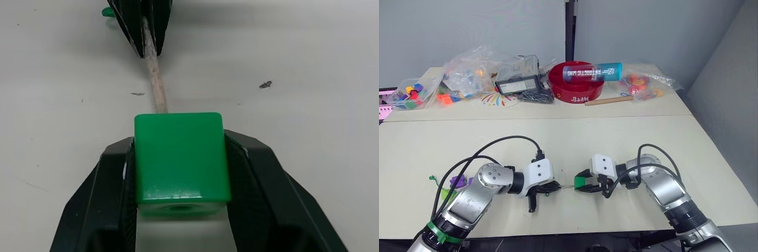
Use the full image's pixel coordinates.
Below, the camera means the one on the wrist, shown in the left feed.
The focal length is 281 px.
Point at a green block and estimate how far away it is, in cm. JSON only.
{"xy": [181, 157], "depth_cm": 8.2}
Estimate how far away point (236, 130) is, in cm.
11.1
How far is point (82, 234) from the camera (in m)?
0.059
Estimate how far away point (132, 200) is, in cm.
7.3
